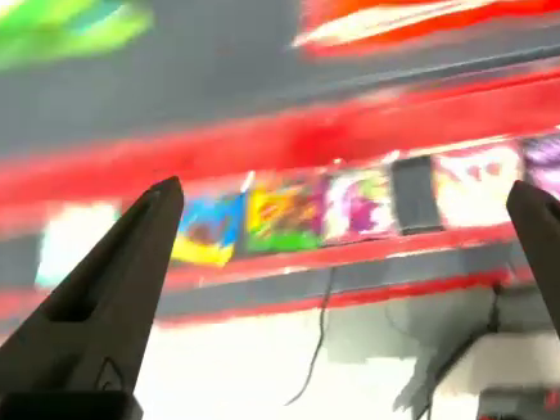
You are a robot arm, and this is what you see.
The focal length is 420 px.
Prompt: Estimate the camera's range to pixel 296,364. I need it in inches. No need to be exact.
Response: 42 inches

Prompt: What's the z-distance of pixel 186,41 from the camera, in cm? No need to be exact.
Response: 25 centimeters

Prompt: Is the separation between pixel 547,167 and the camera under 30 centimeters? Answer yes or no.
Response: no

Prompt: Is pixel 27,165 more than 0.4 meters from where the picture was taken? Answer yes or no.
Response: no

